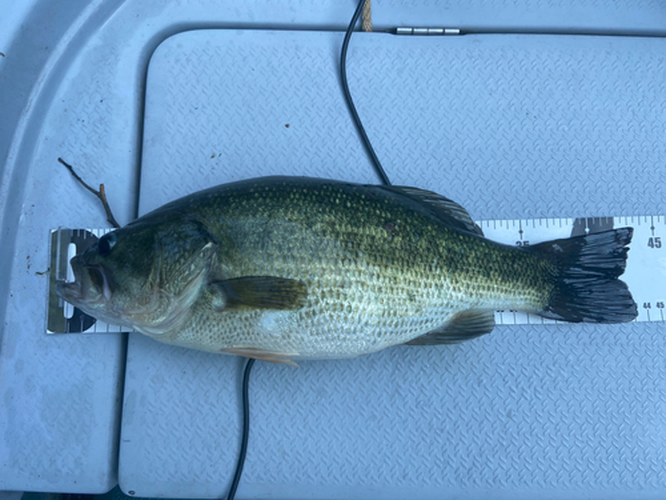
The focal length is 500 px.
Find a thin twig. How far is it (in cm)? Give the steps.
Pixel: (95, 192)
Opposite edges: (60, 158), (119, 228)
Apparent span = √((119 - 60)² + (228 - 158)²) = 92 px
Physical span ≈ 7.0 cm
Distance from the camera = focal length × physical span / apparent span = 500 × 7.0 / 92 = 38.0 cm
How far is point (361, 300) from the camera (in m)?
0.304
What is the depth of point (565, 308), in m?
0.344
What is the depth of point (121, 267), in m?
0.307
